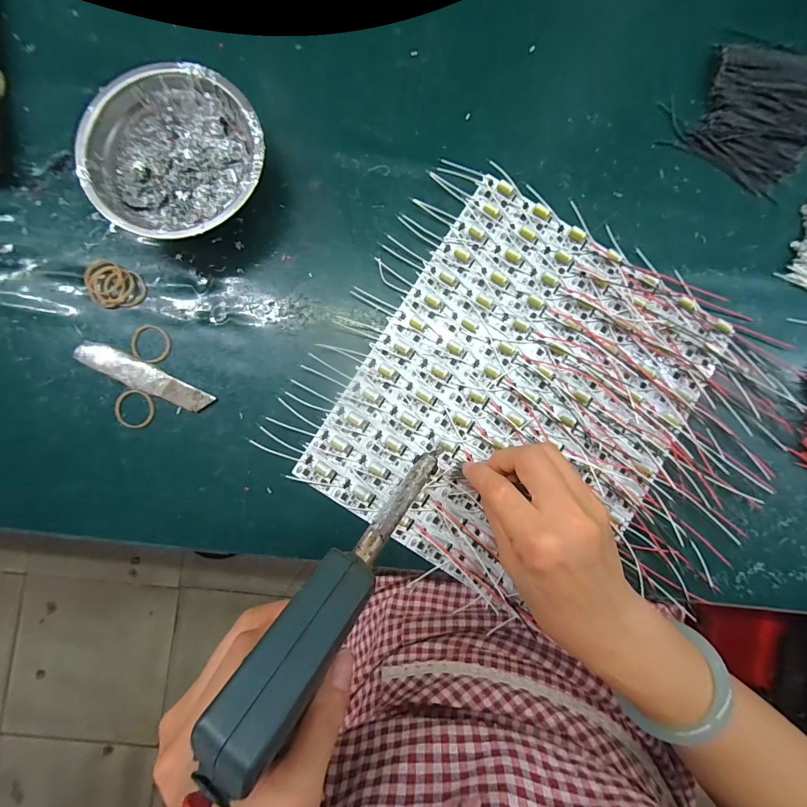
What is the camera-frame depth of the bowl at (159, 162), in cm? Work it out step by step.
Edge pixels: (74, 150), (266, 150)
Physical span parallel to the image plane ≈ 14.4 cm
Span in pixels = 266 - 74 = 192 px
Focal length ≈ 360 px
Distance = focal length × physical span / span in pixels = 360 × 14.4 / 192 = 27.0 cm
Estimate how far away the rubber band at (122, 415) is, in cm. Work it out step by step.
Edge pixels: (113, 409), (155, 409)
Physical span parallel to the image plane ≈ 3.3 cm
Span in pixels = 155 - 113 = 42 px
Distance = focal length × physical span / span in pixels = 360 × 3.3 / 42 = 28.3 cm
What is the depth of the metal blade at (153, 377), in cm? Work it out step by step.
Edge pixels: (76, 348), (207, 406)
Physical span parallel to the image plane ≈ 11.0 cm
Span in pixels = √((207 - 76)² + (406 - 348)²) = 143 px
Distance = focal length × physical span / span in pixels = 360 × 11.0 / 143 = 27.7 cm
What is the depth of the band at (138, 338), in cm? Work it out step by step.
Edge pixels: (130, 344), (172, 344)
Physical span parallel to the image plane ≈ 3.3 cm
Span in pixels = 172 - 130 = 42 px
Distance = focal length × physical span / span in pixels = 360 × 3.3 / 42 = 28.3 cm
